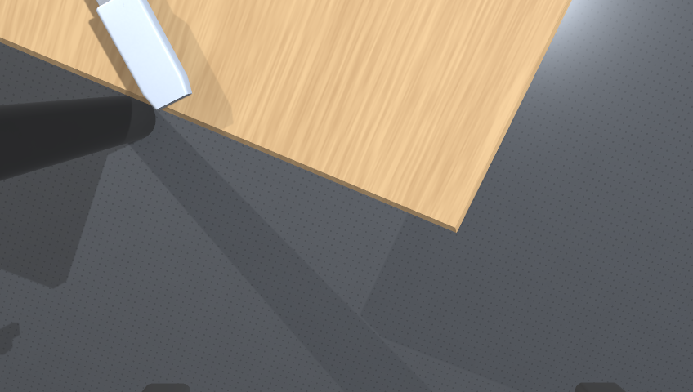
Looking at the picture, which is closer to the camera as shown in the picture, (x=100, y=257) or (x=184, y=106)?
(x=184, y=106)

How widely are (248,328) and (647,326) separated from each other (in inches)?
34.95

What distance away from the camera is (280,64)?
175 millimetres

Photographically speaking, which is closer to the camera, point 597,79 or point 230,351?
point 597,79

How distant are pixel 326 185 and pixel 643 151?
65.5cm

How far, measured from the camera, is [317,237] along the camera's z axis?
1.09 metres

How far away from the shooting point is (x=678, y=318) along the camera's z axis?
3.732 ft

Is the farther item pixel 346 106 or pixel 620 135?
pixel 620 135

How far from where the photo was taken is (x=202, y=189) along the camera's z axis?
1070 millimetres

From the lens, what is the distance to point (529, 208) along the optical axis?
108.1 cm

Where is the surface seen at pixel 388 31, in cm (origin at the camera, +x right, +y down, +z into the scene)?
(1.4, -5.5, 17.2)

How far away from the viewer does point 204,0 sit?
0.17 meters

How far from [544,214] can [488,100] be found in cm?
98.1

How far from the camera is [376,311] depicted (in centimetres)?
113.2

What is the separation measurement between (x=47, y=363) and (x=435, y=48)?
128.3cm

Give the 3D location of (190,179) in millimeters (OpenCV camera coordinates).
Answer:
(-323, -35, 1065)

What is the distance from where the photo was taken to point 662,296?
112.6 cm
